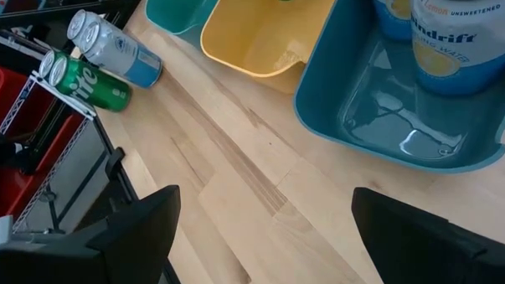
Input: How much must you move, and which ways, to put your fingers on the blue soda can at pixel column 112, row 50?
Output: 208 millimeters to the left; 50 millimeters up; 342 millimeters forward
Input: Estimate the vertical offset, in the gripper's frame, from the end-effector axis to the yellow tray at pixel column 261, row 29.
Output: 77 millimeters up
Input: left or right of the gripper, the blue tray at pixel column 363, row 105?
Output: right
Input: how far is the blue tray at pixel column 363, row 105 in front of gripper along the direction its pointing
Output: 179 millimeters
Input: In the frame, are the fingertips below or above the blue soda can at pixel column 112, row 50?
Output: below
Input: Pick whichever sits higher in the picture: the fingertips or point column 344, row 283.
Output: the fingertips
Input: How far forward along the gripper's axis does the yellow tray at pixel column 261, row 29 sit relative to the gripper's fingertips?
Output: 311 millimeters
